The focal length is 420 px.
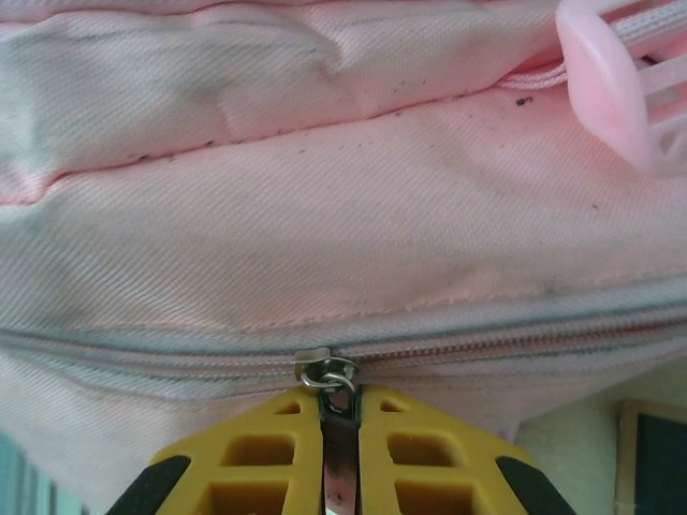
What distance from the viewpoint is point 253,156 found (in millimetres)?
92

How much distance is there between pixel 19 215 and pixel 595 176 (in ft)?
0.409

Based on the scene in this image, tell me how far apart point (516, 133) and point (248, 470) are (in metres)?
0.094

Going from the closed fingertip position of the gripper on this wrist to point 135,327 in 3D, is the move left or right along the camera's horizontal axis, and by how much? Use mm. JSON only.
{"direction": "left", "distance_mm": 44}

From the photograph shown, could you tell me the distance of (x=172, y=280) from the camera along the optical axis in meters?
0.085

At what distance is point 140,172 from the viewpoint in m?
0.087

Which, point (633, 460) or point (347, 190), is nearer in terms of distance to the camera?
point (347, 190)

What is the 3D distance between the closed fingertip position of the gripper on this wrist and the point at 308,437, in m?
0.025

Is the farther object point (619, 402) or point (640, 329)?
point (619, 402)

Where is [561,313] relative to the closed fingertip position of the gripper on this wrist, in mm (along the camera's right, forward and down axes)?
(49, 0, -21)

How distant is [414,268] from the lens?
0.297ft

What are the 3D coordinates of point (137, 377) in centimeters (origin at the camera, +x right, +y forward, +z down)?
(-4.4, 9.1, 2.6)

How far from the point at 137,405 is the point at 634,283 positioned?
0.116 metres

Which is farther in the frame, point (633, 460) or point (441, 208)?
point (633, 460)

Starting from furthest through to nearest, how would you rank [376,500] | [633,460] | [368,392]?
[633,460] → [368,392] → [376,500]

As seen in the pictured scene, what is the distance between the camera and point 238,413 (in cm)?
9.5

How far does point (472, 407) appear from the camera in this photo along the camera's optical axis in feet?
0.348

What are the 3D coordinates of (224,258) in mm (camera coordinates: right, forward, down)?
(-23, 85, 1)

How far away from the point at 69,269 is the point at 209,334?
0.030 m

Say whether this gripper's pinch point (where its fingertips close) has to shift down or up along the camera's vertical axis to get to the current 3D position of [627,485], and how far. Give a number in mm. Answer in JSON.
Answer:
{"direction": "down", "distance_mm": 56}

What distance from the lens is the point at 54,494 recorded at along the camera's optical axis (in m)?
0.300

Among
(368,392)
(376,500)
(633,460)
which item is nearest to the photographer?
(376,500)

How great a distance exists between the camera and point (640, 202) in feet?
0.323

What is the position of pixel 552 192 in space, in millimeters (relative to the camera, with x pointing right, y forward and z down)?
(49, 97, -14)

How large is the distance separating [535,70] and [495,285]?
0.057m

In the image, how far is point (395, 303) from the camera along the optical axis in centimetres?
9.3
